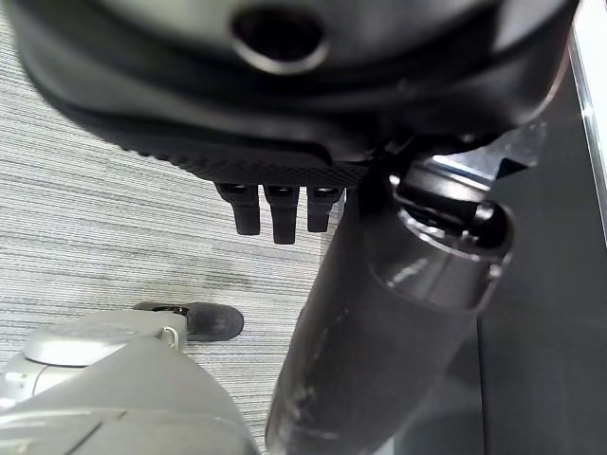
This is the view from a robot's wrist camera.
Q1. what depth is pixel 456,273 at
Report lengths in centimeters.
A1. 6.5 centimeters

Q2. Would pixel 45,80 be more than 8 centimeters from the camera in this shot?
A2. no

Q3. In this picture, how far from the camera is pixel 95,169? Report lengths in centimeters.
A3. 50.0 centimeters

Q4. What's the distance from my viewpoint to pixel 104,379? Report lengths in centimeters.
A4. 13.0 centimeters

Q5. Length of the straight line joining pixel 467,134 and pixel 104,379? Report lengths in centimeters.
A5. 16.9 centimeters

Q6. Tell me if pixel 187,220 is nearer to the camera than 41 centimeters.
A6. no

